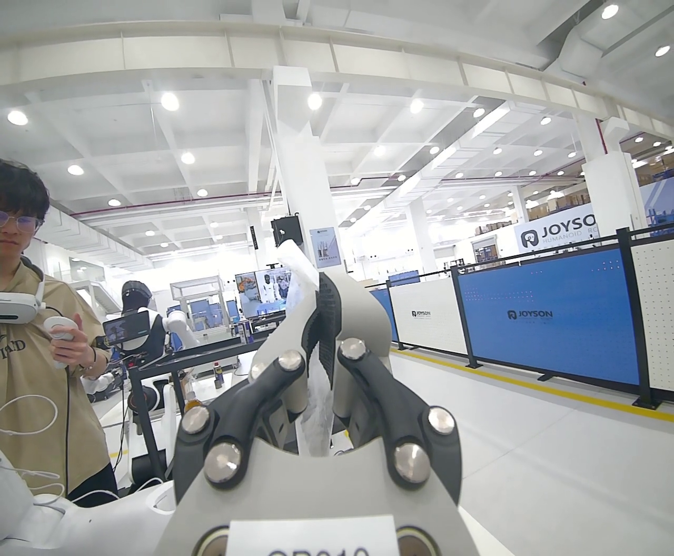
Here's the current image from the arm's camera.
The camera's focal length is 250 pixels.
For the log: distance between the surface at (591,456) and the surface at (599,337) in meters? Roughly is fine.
0.9 m
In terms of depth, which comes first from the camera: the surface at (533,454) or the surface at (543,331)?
The surface at (533,454)
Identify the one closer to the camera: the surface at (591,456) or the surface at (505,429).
The surface at (591,456)
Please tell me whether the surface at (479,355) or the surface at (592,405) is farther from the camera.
The surface at (479,355)
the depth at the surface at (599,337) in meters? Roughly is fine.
1.7 m
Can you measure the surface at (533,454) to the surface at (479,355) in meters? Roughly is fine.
1.3 m
